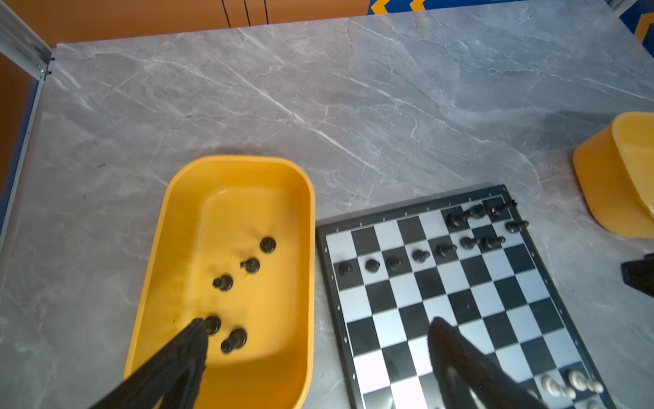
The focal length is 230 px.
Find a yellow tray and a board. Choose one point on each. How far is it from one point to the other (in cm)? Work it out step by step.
Yellow tray: pixel (235, 200), depth ≈ 31.4 cm
Board: pixel (491, 291), depth ≈ 28.0 cm
Gap across the image ≈ 34.2 cm
Depth gap = 31.4 − 28.0 = 3.4 cm
Straight-line distance = √(gap across the image² + depth gap²) = √(34.2² + 3.4²) = 34.4 cm
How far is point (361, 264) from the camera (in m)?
0.283
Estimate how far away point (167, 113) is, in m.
0.360
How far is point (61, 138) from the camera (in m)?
0.338
